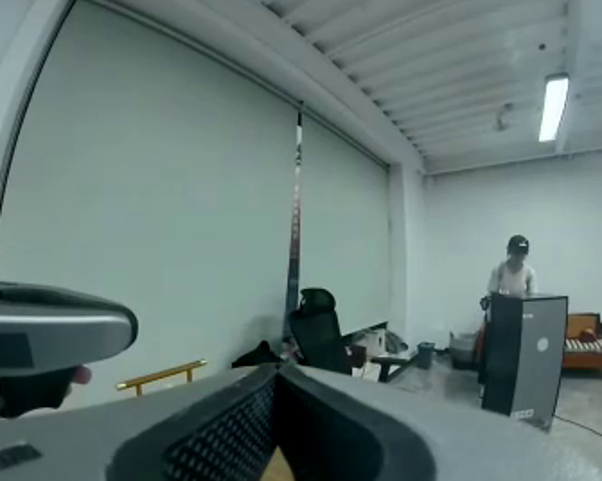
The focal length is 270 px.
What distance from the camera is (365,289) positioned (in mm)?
2848

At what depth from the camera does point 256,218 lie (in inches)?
71.05

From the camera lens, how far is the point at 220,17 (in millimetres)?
1304

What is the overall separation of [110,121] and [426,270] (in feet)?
13.481

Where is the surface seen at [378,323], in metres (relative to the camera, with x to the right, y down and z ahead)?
(0.898, 0.965, 3.047)

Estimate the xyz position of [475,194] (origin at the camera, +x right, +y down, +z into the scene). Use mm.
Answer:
(2571, -655, 3643)

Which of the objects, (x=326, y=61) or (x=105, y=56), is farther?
(x=326, y=61)

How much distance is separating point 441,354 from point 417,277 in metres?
1.322

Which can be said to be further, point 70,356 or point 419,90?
point 419,90

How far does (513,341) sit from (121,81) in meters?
2.773

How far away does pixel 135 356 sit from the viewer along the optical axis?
1149 millimetres

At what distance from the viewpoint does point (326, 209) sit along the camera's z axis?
2373 millimetres

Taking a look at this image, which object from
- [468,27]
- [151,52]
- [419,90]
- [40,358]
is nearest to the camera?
[40,358]

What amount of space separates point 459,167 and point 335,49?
109.93 inches

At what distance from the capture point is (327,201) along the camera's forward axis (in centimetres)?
240.6

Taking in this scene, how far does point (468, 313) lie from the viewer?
3.493 meters

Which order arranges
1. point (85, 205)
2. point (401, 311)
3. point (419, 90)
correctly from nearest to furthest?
point (85, 205) → point (419, 90) → point (401, 311)

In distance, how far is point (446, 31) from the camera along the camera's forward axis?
5.238ft

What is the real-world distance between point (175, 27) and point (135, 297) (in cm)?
160.1

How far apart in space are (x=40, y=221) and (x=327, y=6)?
6.888 feet

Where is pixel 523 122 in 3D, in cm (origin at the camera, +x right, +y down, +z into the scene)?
(270.4, -138.0, 263.5)

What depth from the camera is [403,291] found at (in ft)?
10.718
